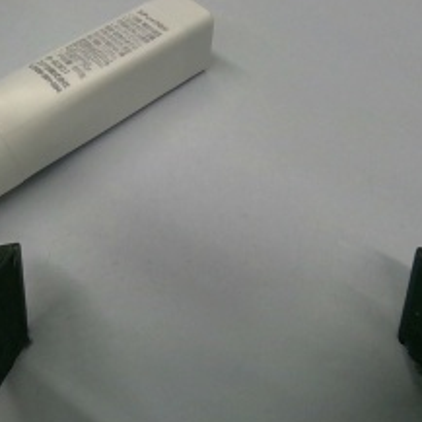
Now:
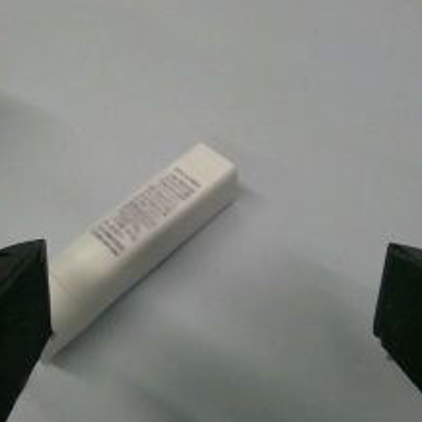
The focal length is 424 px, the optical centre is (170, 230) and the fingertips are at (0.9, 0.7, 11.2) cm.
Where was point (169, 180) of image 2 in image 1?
[131, 21]
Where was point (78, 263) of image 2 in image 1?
[10, 96]
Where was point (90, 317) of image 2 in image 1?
[23, 176]
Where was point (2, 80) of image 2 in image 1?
out of view
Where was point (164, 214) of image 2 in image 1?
[121, 55]
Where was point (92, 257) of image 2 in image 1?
[29, 93]
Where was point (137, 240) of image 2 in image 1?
[85, 78]
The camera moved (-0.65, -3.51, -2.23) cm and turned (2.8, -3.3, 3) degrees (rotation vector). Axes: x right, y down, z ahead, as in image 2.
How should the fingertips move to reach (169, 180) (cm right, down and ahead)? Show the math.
Match in image 1: (131, 21)
Lens distortion: small
Corrected for the turn = (131, 21) rotated by (-2.8, 3.3, -3) degrees = (146, 49)
Shift in y = 49 - 180 = -131 px
Pixels from centre = 49 - 230 = -181 px
Depth = (focal length × move down - pixels from centre × move ahead) / shift = (424 × (-3.51) - (-181) × (-2.23)) / (-131) = (-1488.24 - 403.63) / (-131) = -1891.87 / (-131) = 14.4 cm
Right of the camera = (x - centre x) × depth / focal length = (169 - 170) × 14.4 / 424 = 0.0 cm
Down from the camera = (y - centre y) × depth / focal length = (180 - 230) × 14.4 / 424 = -1.7 cm
From the fingertips = (right, down, depth) - fingertips = (0.0, -1.7, 14.4) - (0.9, 0.7, 11.2) = (-0.9, -2.4, 3.2) cm
Would the fingertips close on that exact spot? no
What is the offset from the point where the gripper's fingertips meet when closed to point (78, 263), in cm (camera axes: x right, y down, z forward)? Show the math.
Match in image 1: (10, 96)
Lens distortion: small
Corrected for the turn = (10, 96) rotated by (-2.8, 3.3, -3) degrees = (33, 128)
Shift in y = 128 - 263 = -135 px
Pixels from centre = 128 - 230 = -102 px
Depth = (focal length × move down - pixels from centre × move ahead) / shift = (424 × (-3.51) - (-102) × (-2.23)) / (-135) = (-1488.24 - 227.46) / (-135) = -1715.7 / (-135) = 12.7 cm
Right of the camera = (x - centre x) × depth / focal length = (78 - 170) × 12.7 / 424 = -2.8 cm
Down from the camera = (y - centre y) × depth / focal length = (263 - 230) × 12.7 / 424 = 1.0 cm
From the fingertips = (right, down, depth) - fingertips = (-2.8, 1.0, 12.7) - (0.9, 0.7, 11.2) = (-3.7, 0.3, 1.5) cm
Would the fingertips close on that exact spot? maybe
